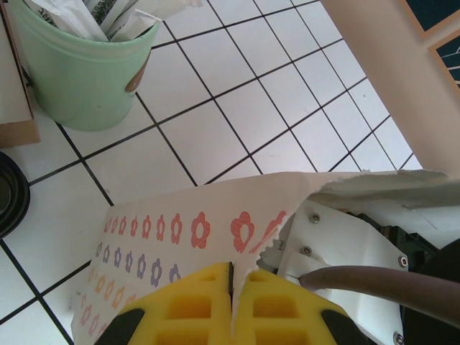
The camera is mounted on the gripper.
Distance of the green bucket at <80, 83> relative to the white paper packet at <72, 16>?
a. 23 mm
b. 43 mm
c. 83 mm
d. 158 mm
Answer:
c
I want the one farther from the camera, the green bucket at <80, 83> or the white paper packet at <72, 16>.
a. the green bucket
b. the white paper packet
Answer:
a
